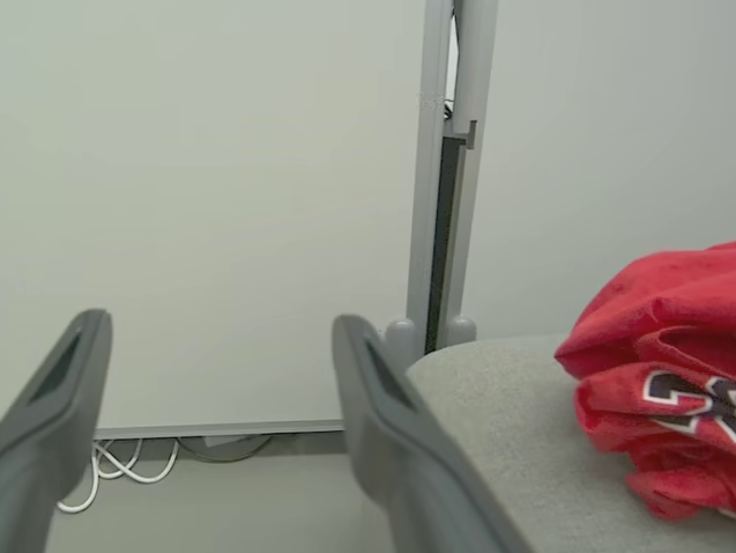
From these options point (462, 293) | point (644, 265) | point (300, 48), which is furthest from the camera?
point (462, 293)

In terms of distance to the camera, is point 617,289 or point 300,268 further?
point 300,268

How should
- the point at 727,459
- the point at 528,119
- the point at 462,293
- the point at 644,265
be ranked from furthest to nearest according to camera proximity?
the point at 462,293 → the point at 528,119 → the point at 644,265 → the point at 727,459

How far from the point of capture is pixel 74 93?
24.14 inches

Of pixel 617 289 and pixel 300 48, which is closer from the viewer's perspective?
pixel 617 289

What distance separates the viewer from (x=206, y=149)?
0.672 metres

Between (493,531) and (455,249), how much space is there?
2.394 ft

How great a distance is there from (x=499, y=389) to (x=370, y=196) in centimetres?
35.1

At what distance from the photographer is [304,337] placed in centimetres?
79.3

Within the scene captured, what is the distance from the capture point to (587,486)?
35.3cm

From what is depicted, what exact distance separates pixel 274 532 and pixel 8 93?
65.4 cm

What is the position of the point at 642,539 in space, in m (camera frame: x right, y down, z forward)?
(0.136, 0.133, 0.314)

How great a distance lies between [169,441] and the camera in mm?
889

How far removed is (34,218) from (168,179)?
0.183 metres

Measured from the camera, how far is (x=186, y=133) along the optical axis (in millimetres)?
659

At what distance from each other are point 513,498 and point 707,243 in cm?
63.2

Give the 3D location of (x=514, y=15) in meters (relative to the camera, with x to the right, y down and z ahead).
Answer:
(0.157, -0.289, 0.692)

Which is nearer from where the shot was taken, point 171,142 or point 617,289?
point 617,289

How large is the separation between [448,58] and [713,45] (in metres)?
0.299

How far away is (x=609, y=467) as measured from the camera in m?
0.363

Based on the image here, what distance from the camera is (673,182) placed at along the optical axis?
80.5 cm

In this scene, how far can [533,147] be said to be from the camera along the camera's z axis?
2.477 ft

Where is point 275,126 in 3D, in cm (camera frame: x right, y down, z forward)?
(-11.1, -17.9, 68.0)
